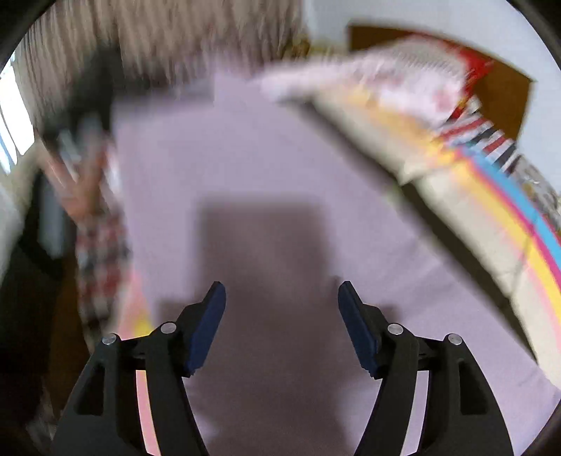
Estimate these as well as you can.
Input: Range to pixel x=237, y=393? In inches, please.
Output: About 3.9 in.
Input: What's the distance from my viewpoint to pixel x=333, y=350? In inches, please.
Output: About 4.3 in.
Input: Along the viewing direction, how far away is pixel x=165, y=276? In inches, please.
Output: About 5.7 in.
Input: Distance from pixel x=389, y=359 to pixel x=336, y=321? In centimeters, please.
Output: About 5.8 cm.
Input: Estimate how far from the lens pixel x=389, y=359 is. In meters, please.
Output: About 0.062 m.
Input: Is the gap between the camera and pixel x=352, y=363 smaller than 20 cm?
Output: Yes.
